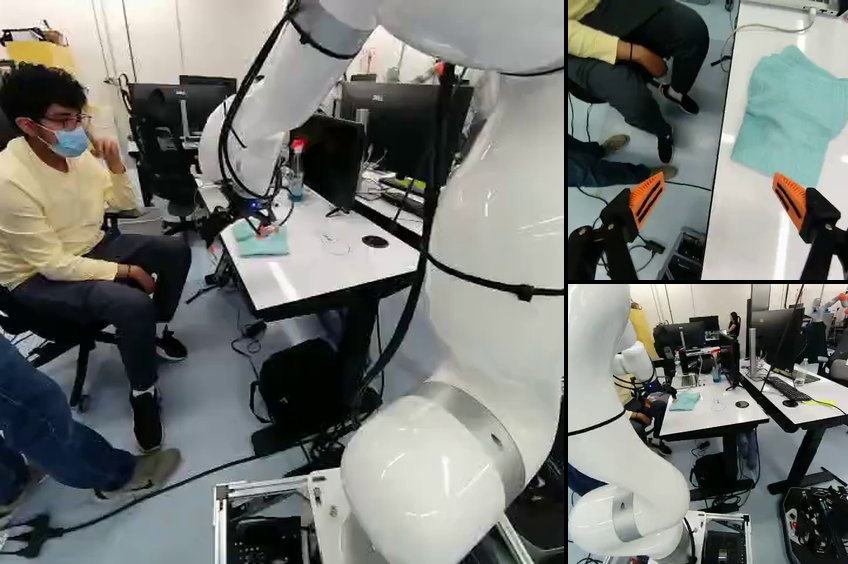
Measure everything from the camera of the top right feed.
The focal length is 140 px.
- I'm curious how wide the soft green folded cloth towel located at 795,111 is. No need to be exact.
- 7 inches
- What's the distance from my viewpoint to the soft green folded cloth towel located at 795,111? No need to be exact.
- 9 inches
